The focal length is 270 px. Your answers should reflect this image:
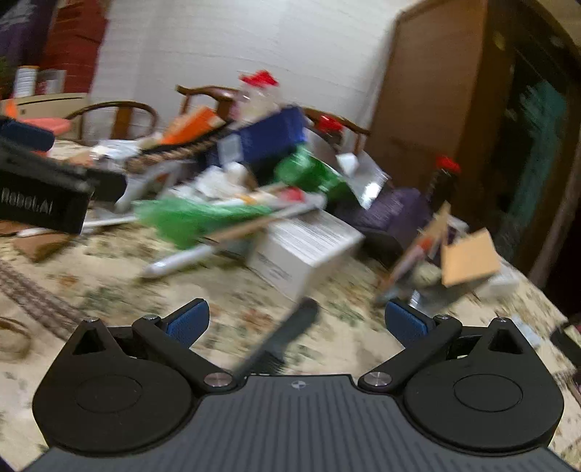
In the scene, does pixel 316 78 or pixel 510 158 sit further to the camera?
pixel 316 78

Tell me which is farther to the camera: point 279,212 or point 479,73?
point 479,73

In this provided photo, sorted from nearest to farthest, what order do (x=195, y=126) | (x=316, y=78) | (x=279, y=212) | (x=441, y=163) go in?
1. (x=279, y=212)
2. (x=195, y=126)
3. (x=441, y=163)
4. (x=316, y=78)

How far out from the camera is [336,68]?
130.7 cm

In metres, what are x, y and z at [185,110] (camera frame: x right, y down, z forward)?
(-0.482, -0.528, 0.999)

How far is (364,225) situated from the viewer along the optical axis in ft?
0.957

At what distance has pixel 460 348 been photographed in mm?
72

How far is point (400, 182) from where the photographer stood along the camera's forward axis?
1.129 meters

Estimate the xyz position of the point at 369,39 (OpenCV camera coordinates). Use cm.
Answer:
(41.3, -114.4, 125.7)

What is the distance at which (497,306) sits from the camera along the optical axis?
30.0 centimetres

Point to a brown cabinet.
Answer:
[432, 98]

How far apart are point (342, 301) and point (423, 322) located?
16.1 cm

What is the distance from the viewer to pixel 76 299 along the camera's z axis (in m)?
0.152

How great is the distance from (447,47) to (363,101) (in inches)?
26.69

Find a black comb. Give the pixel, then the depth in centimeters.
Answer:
(281, 343), 18.5 centimeters

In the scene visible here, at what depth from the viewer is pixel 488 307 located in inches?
11.59

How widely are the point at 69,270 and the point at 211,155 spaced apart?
24.0 cm

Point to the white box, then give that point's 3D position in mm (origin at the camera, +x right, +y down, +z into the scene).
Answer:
[303,251], at (4, 14, 230)

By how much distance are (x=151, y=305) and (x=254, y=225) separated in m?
0.107

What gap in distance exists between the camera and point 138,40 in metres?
1.096
